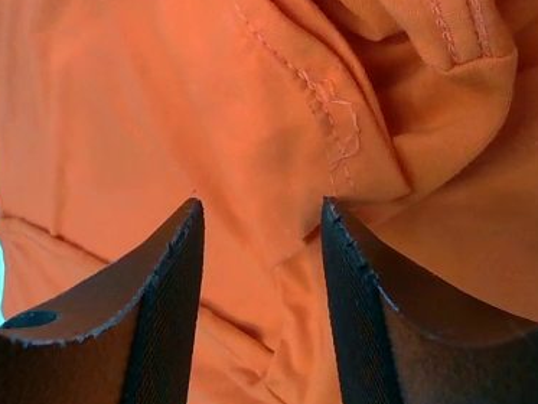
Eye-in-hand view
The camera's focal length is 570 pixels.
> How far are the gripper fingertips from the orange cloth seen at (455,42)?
approx. 2.5 inches
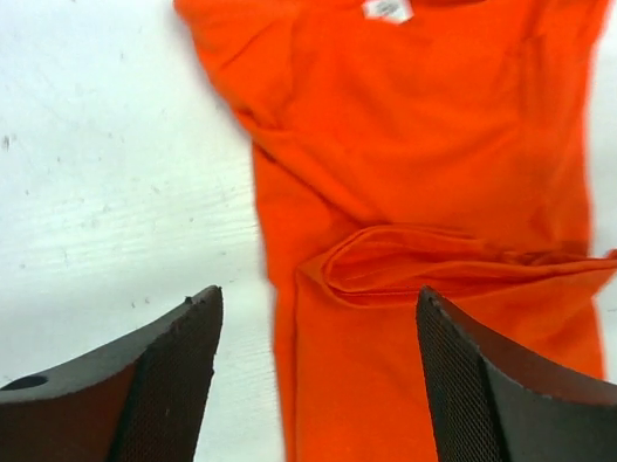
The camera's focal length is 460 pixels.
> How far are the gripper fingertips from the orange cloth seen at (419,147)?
approx. 7.0 inches
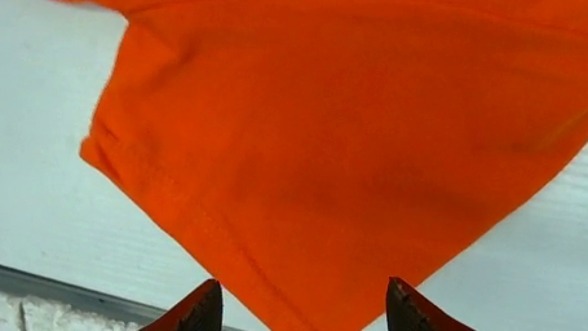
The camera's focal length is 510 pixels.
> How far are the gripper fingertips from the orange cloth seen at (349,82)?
approx. 3.4 inches
